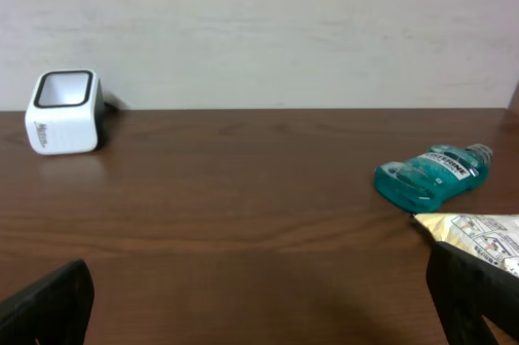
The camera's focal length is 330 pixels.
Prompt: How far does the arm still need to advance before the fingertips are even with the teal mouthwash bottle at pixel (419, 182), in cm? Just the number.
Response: 25.2

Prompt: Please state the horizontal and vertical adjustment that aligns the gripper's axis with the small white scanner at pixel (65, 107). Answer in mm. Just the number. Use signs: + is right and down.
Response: (-245, 49)

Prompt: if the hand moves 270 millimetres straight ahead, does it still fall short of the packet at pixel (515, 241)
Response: no

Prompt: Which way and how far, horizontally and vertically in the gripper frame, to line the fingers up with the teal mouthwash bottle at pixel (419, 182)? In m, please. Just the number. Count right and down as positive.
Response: (0.187, 0.104)

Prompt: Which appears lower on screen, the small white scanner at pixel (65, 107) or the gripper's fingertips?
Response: the gripper's fingertips

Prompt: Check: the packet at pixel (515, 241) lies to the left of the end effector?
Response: no

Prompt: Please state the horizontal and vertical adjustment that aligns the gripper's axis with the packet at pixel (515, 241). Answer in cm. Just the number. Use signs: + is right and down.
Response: (21.4, 10.0)

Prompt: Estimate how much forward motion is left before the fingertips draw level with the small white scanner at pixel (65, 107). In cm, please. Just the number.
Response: 35.3

